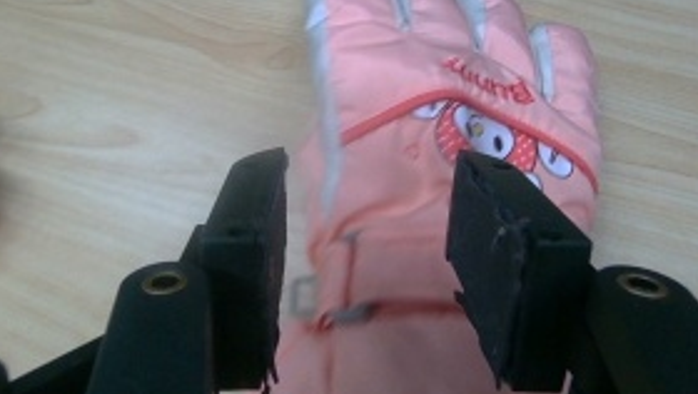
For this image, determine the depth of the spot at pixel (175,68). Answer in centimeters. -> about 22.9 centimeters
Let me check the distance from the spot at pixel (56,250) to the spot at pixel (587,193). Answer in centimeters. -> about 18.0 centimeters
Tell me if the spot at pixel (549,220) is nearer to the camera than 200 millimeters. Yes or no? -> yes
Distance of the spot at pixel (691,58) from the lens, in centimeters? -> about 22.8 centimeters
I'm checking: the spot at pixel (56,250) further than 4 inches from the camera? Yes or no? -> yes
